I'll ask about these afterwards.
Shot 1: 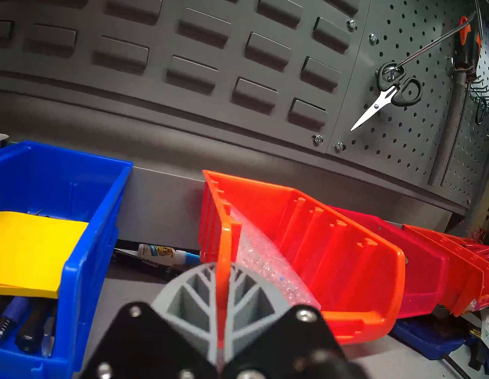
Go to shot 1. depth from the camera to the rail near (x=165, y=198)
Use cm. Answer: 24.5cm
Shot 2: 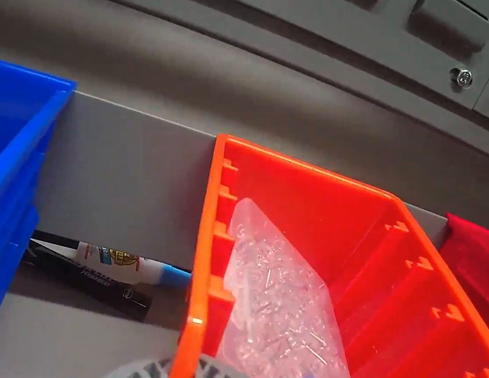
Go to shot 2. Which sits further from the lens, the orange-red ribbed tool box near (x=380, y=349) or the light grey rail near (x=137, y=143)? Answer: the light grey rail
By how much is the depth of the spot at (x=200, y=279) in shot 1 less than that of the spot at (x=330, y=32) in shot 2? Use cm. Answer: 14.6cm
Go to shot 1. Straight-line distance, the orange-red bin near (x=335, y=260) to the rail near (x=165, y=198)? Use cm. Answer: 16.8cm
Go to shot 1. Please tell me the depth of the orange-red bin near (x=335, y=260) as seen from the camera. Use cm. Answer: 17.3cm
